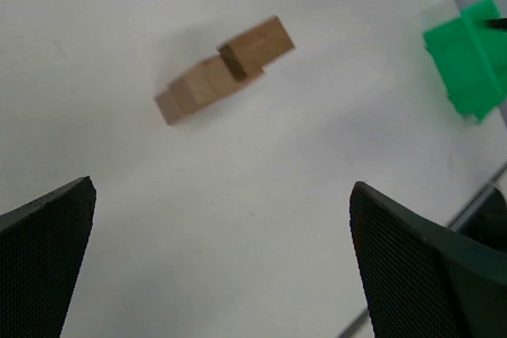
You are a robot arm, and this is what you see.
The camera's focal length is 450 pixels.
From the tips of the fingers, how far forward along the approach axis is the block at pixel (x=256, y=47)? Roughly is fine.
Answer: 19 cm
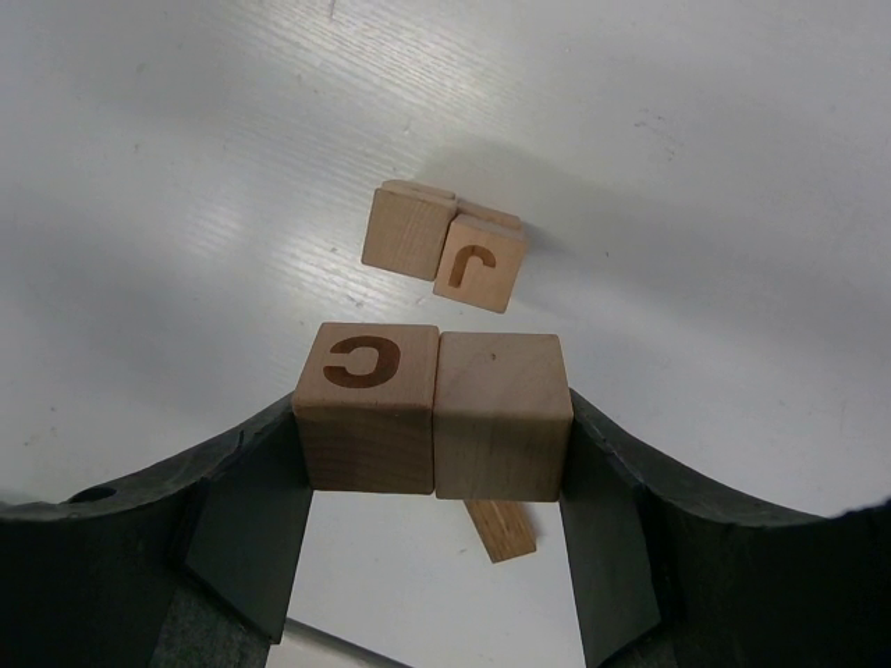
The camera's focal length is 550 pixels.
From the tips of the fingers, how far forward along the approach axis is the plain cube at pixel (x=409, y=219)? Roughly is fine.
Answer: 8 cm
